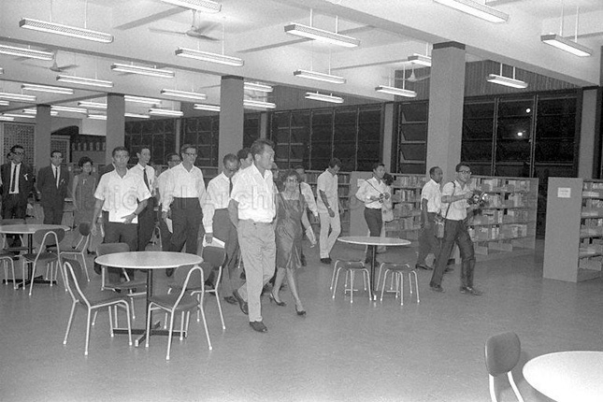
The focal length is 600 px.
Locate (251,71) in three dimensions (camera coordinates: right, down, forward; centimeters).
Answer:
(-109, -279, 1288)

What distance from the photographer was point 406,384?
416 centimetres

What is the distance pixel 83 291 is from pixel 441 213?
4.46m

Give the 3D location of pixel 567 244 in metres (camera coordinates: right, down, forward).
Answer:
(3.93, 0.64, 8.82)

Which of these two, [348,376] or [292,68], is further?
[292,68]

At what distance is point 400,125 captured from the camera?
16391mm

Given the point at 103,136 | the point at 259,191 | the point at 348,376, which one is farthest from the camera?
the point at 103,136

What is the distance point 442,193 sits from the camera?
7270 mm

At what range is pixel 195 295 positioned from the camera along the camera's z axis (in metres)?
5.14

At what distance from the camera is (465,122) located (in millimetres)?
14898

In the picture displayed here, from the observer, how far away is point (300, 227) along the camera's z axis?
602 cm

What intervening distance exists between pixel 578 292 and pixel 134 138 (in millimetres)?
20579

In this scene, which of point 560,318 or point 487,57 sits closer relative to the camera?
point 560,318

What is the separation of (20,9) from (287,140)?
10.6 meters

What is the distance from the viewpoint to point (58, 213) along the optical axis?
359 inches

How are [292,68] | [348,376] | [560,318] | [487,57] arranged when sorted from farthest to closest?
[292,68] → [487,57] → [560,318] → [348,376]

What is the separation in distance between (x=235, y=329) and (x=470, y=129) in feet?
36.1

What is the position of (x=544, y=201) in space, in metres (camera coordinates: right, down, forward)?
(5.56, 0.01, 13.70)

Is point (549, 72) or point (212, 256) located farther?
point (549, 72)

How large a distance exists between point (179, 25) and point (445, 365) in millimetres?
9095

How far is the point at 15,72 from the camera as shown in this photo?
14258mm

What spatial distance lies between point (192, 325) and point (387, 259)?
208 inches

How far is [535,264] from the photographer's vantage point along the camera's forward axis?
33.9 feet
